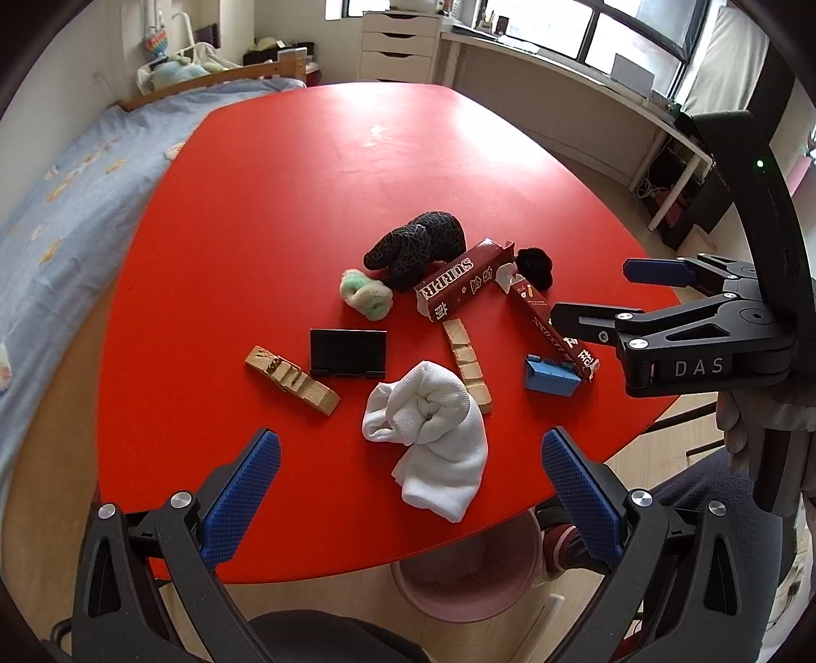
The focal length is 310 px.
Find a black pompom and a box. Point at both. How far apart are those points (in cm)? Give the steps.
Black pompom: at (534, 263), depth ≈ 20.6 cm
Box: at (463, 277), depth ≈ 19.0 cm
Difference across the image ≈ 5.7 cm
Depth difference = 20.6 - 19.0 = 1.6 cm
Distance = √(difference across the image² + depth difference²) = √(5.7² + 1.6²) = 5.9 cm
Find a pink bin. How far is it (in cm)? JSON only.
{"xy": [505, 553], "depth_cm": 41.3}
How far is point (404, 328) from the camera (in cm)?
18.3
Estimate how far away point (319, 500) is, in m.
0.129
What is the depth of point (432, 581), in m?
0.446
